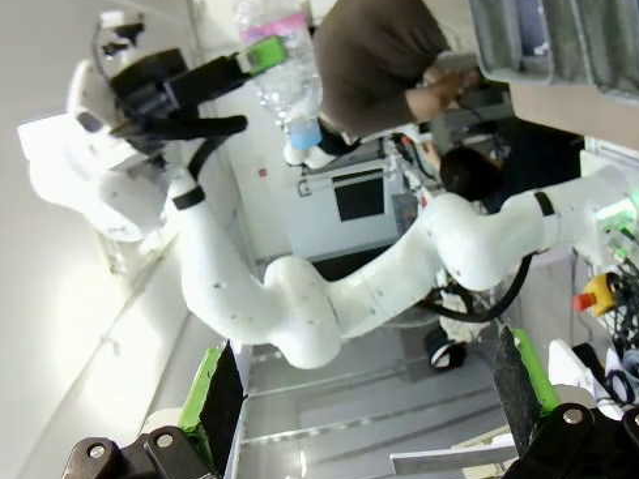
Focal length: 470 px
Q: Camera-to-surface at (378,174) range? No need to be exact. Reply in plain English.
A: The camera is 303 centimetres from the surface at (378,174).
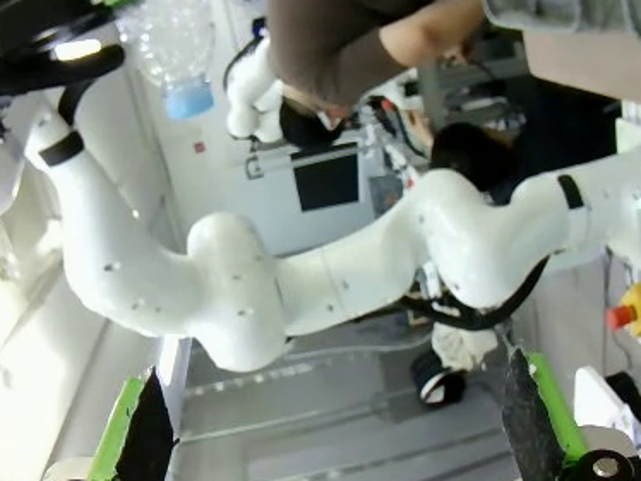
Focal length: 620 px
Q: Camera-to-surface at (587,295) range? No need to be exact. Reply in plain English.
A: The camera is 320 centimetres from the surface at (587,295).
